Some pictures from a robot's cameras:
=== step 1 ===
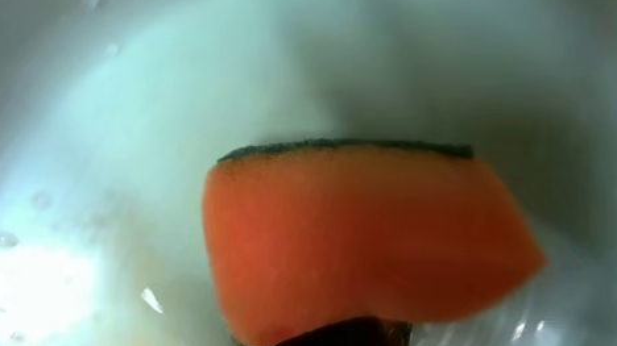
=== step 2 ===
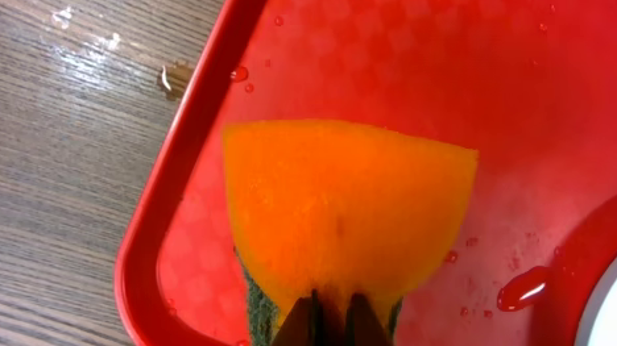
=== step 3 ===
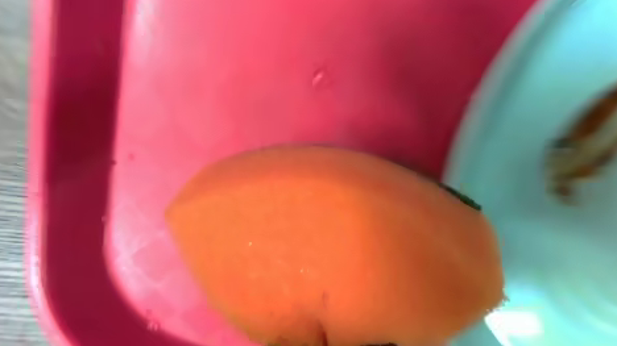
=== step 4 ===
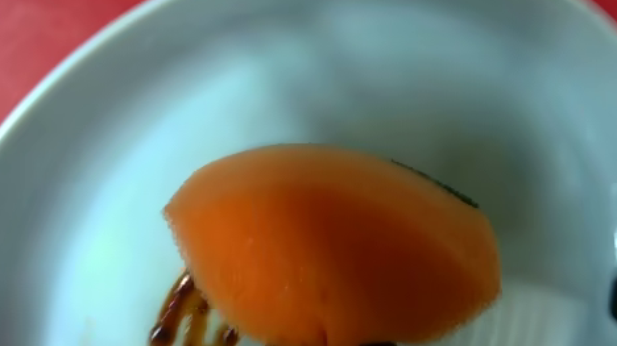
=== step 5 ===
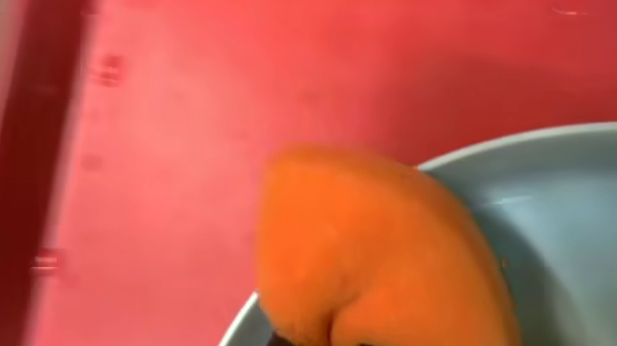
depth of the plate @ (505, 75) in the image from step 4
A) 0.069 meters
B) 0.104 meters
B) 0.104 meters

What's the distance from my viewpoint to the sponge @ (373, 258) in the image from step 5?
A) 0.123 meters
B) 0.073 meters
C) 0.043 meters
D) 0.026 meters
B) 0.073 meters

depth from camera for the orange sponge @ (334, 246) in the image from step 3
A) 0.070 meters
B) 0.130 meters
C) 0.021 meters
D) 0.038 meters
A) 0.070 meters

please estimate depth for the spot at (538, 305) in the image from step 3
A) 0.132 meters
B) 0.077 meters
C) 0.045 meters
A) 0.132 meters

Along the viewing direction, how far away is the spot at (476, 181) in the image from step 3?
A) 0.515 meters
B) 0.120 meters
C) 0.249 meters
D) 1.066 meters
B) 0.120 meters

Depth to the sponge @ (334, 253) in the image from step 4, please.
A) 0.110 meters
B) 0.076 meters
B) 0.076 meters

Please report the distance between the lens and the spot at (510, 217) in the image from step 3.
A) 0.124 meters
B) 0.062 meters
A) 0.124 meters

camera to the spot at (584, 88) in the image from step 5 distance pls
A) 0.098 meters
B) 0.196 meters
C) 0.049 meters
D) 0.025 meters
A) 0.098 meters

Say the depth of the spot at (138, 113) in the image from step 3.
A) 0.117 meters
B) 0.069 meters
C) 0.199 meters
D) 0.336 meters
A) 0.117 meters

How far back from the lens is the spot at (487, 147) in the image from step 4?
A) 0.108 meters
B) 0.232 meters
A) 0.108 meters

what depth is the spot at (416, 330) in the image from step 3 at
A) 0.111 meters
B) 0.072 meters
B) 0.072 meters

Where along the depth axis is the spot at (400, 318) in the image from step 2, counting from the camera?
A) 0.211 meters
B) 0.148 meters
A) 0.211 meters

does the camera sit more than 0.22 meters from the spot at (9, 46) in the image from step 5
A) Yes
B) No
B) No

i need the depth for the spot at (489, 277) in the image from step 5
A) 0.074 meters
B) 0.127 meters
A) 0.074 meters

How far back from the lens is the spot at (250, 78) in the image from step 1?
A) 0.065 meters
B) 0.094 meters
B) 0.094 meters

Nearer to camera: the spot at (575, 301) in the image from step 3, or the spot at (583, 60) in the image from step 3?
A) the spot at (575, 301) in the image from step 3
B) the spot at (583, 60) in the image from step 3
B) the spot at (583, 60) in the image from step 3

